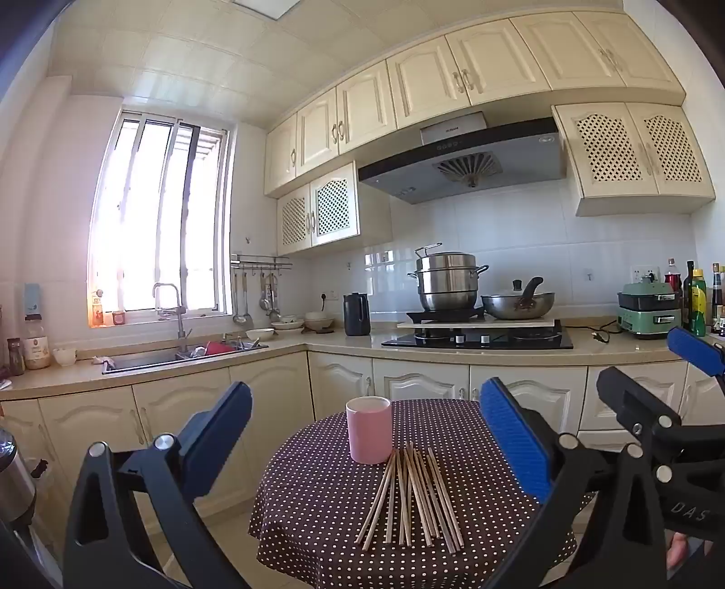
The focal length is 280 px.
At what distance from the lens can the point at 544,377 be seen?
0.69 meters

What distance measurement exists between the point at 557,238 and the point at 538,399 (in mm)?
793

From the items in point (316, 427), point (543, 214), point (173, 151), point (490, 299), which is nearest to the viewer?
point (316, 427)

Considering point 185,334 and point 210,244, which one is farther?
point 210,244

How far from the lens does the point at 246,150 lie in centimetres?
162.1

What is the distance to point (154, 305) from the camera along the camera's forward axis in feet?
4.08

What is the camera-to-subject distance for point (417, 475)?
368 mm

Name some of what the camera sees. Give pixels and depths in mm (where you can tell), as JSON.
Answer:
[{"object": "round polka-dot counter", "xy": [499, 453]}, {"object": "pink cup", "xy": [368, 429], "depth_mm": 429}]

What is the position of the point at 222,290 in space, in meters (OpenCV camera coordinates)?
(-0.883, -0.083, 1.581)

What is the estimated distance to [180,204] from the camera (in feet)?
4.48

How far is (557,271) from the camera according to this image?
1.08 metres

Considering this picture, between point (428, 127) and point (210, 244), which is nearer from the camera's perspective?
point (428, 127)

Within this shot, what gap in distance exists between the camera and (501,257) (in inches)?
49.41

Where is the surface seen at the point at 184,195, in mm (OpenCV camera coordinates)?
(-1120, -674, 1378)

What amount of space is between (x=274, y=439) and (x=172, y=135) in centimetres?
189.4

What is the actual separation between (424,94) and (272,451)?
176.4 cm

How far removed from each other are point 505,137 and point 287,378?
1.32 m

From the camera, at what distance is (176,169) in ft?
4.32
